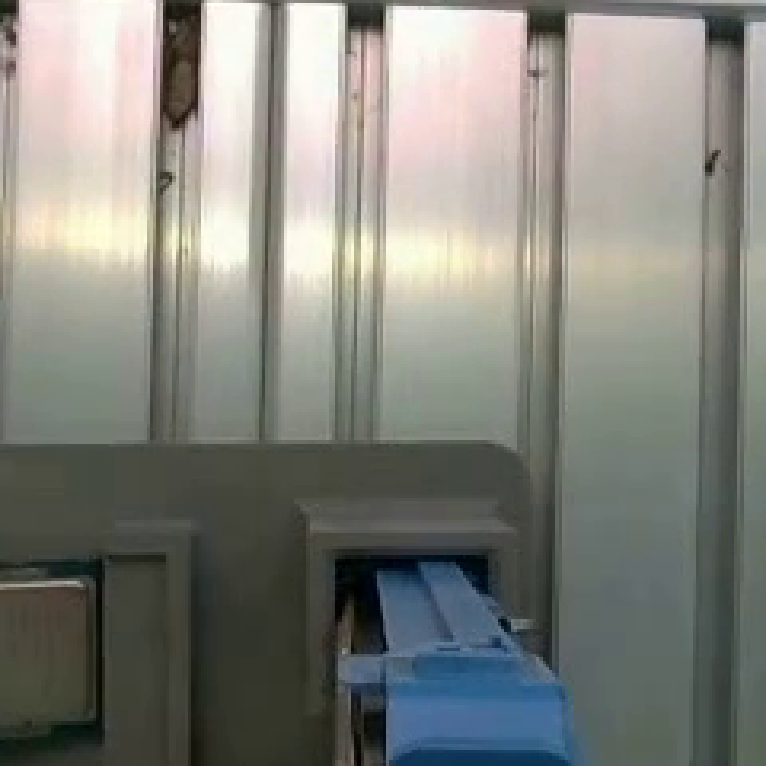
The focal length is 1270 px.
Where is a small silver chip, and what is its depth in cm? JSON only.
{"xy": [11, 636], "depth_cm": 25.4}
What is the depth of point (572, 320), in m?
0.278
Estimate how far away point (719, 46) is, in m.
0.286
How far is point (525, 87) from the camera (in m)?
0.279
